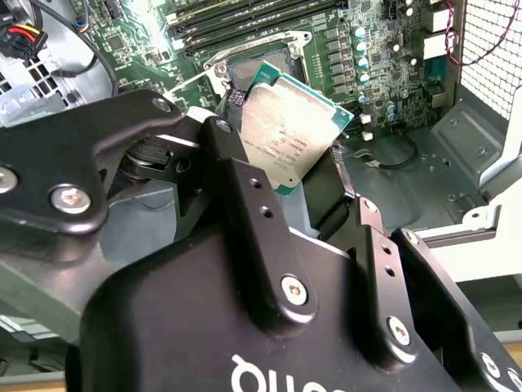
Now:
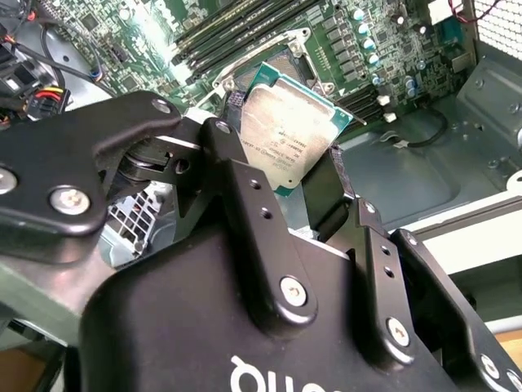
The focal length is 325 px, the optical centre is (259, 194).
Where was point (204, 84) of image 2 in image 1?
[195, 63]
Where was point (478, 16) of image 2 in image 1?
[465, 62]
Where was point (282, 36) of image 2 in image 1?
[284, 34]
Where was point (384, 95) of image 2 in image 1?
[366, 114]
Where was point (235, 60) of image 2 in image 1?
[232, 47]
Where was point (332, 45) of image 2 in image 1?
[329, 55]
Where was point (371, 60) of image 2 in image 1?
[361, 79]
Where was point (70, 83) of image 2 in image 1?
[48, 26]
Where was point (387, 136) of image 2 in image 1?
[361, 154]
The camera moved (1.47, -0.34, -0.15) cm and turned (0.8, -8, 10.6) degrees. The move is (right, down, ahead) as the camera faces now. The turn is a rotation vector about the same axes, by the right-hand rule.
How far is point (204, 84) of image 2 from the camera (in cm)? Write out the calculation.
In image 1: (195, 63)
Lens distortion: small
With the camera's turn undone = (195, 63) rotated by (-0.8, 8, -10.6) degrees = (219, 81)
Parallax in x = 219 − 204 = 15 px
Pixels from centre = 219 − 259 = -40 px
Depth = (focal length × move right − pixels from centre × move ahead) / parallax = (325 × 1.47 − (-40) × (-0.15)) / 15 = (477.75 − 6) / 15 = 471.75 / 15 = 31.4 cm
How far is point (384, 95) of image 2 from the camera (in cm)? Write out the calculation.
In image 1: (366, 114)
Lens distortion: small
With the camera's turn undone = (366, 114) rotated by (-0.8, 8, -10.6) degrees = (401, 91)
Parallax in x = 401 − 384 = 17 px
Pixels from centre = 401 − 259 = 142 px
Depth = (focal length × move right − pixels from centre × move ahead) / parallax = (325 × 1.47 − 142 × (-0.15)) / 17 = (477.75 − (-21.3)) / 17 = 499.05 / 17 = 29.4 cm
